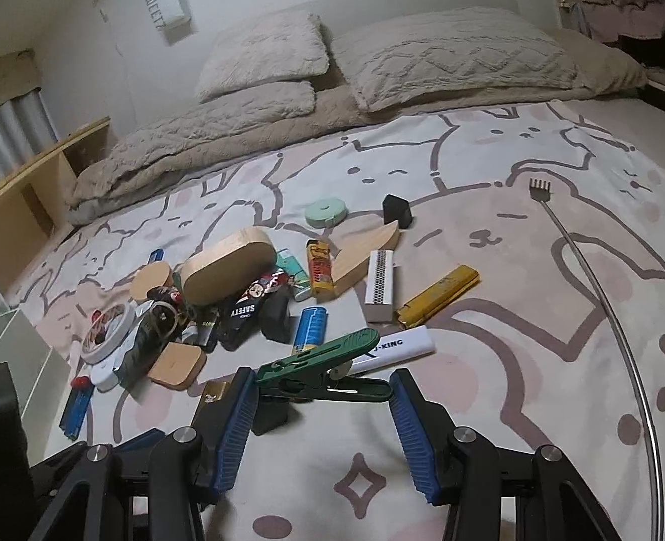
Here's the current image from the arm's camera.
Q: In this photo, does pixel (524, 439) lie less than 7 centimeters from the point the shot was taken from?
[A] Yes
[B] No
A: [B]
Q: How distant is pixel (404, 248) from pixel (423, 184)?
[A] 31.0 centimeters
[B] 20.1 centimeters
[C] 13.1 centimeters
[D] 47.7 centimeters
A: [C]
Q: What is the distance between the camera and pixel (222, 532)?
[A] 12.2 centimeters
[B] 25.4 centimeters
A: [A]
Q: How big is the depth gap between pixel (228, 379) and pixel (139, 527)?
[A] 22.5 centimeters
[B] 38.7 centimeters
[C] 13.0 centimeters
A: [C]
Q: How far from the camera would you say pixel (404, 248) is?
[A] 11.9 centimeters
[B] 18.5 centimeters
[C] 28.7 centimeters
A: [C]
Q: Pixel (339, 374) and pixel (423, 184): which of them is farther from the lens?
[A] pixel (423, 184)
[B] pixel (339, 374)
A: [A]
